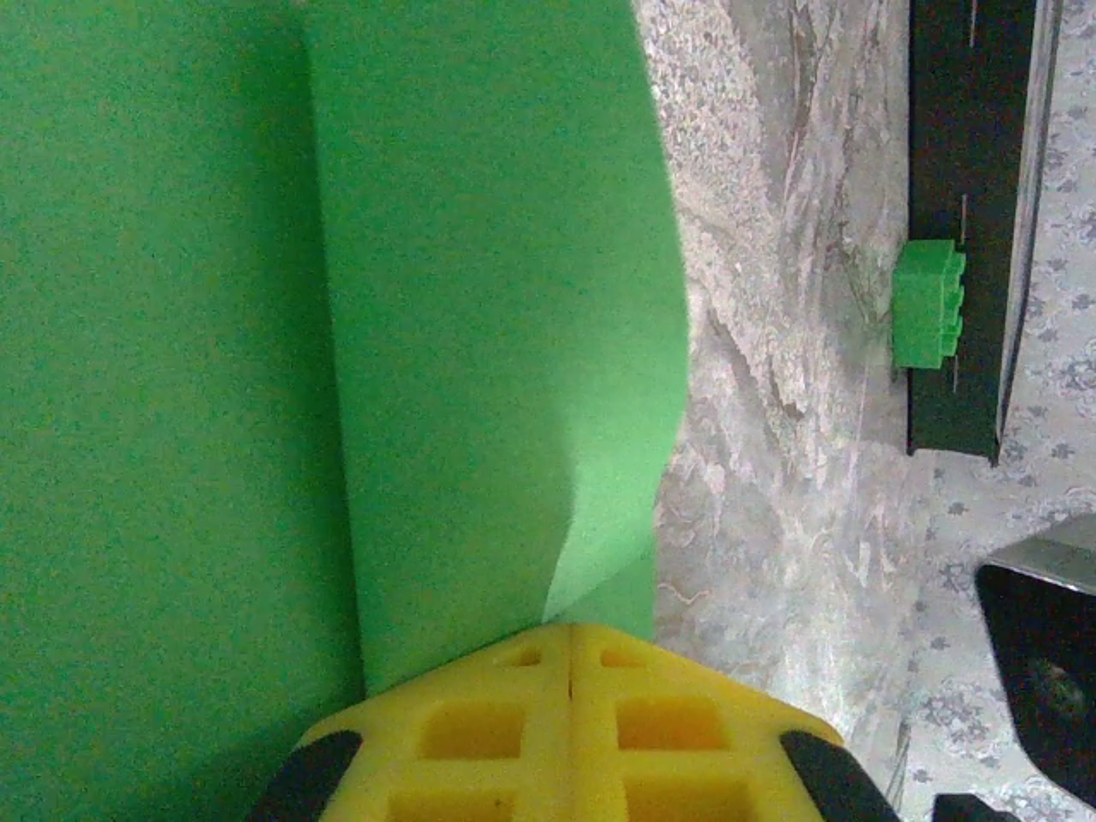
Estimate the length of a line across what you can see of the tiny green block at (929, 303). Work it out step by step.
Real size: about 5.6 cm
Endpoints: (929, 240), (929, 367)
Size in pixels = 367 - 240 = 127 px
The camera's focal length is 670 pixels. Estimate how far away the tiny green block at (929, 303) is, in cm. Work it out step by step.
Distance = focal length * real size / size in pixels = 670 * 5.6 / 127 = 29.5 cm
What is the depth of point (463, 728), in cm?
7.2
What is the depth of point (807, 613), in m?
0.233
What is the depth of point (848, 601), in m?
0.290
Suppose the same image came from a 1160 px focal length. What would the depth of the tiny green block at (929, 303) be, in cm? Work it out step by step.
Distance = focal length * real size / size in pixels = 1160 * 5.6 / 127 = 51.1 cm
